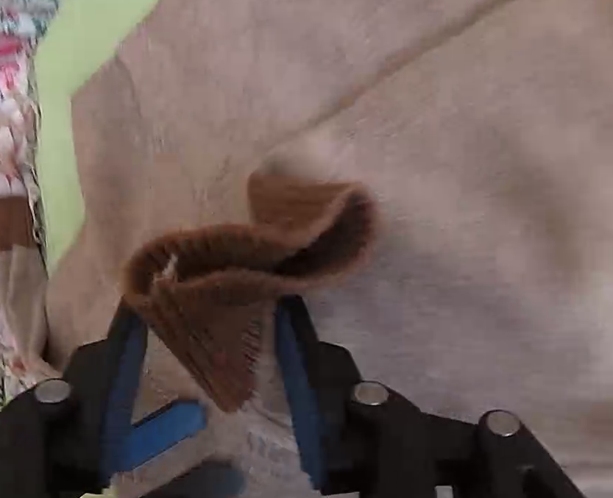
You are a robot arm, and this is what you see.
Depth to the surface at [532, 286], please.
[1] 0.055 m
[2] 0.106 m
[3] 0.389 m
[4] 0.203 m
[2]
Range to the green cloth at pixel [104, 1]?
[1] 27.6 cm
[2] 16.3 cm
[1]
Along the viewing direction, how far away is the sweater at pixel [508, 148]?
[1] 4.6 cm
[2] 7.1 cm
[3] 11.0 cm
[3]
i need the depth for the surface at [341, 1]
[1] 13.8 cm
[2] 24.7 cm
[1]
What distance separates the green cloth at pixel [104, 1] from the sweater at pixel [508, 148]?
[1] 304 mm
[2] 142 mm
[1]
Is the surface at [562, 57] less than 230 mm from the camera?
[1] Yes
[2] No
[1]
